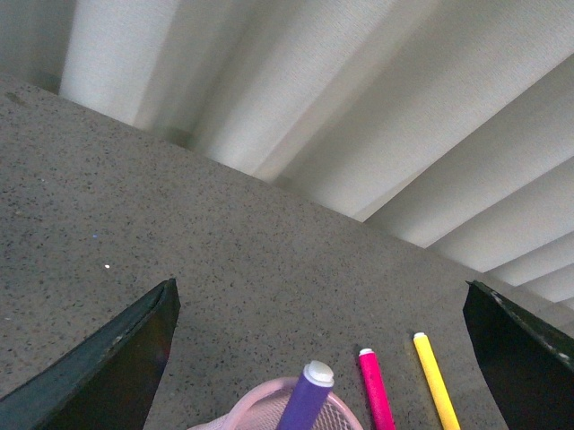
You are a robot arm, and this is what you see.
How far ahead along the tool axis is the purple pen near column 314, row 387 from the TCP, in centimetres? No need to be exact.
1 centimetre.

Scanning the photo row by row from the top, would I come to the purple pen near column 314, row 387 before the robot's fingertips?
No.

